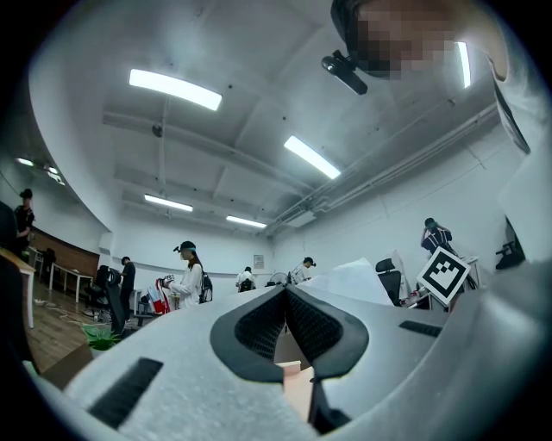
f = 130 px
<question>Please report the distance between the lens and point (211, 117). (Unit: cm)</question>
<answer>Estimated at 177 centimeters.</answer>
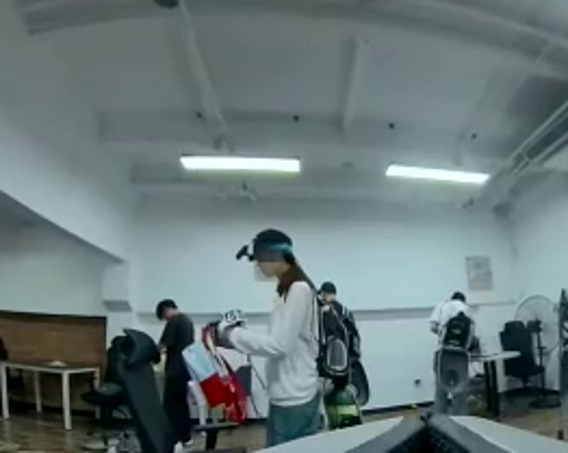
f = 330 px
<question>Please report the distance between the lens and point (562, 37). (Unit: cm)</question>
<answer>Estimated at 185 centimeters.</answer>
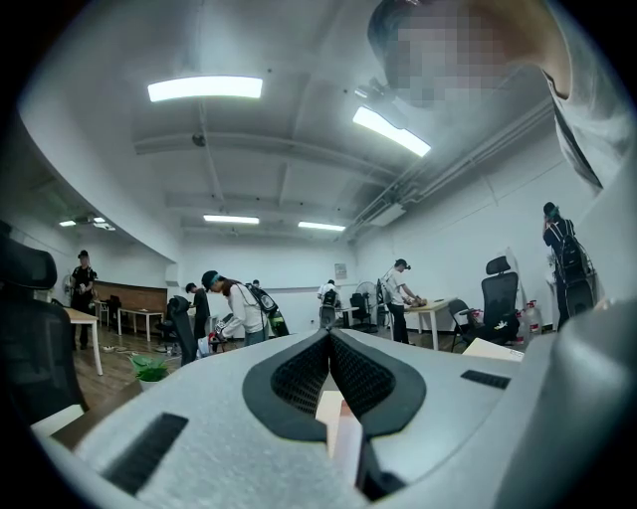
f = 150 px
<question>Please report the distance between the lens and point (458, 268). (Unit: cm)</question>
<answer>Estimated at 228 centimeters.</answer>
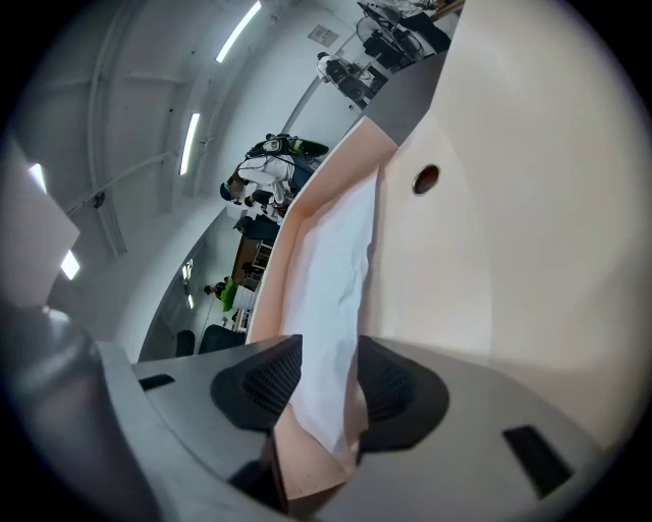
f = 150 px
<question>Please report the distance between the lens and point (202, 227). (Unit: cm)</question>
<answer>Estimated at 302 centimeters.</answer>
